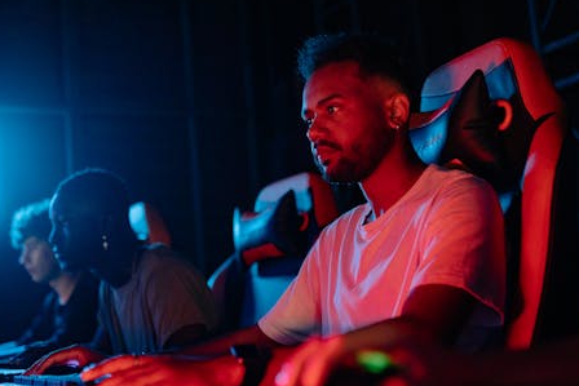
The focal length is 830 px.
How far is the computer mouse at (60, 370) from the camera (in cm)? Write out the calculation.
Edge pixels: (45, 369), (81, 369)
Actual size ≈ 7.4 cm
Apparent size = 81 − 45 = 36 px
Distance from the camera = focal length × actual size / apparent size = 830 × 7.4 / 36 = 170.6 cm
